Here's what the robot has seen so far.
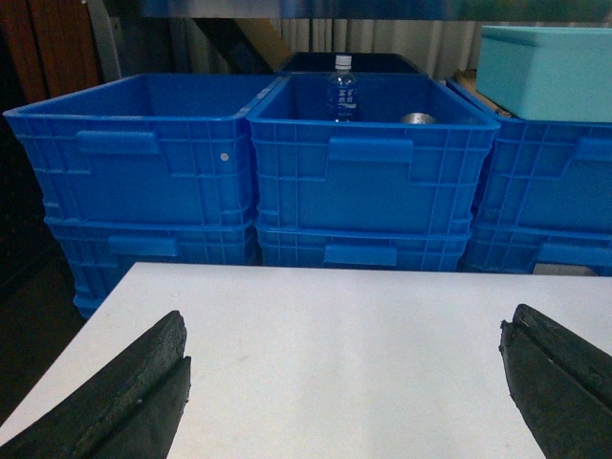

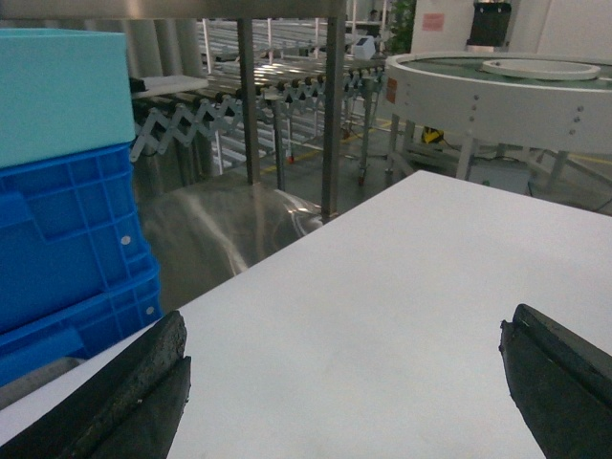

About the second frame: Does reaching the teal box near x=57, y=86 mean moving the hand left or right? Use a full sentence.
To center on the teal box near x=57, y=86, the arm must translate left.

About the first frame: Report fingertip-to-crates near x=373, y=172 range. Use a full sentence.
From the fingertips, the distance to the crates near x=373, y=172 comes to 425 millimetres.

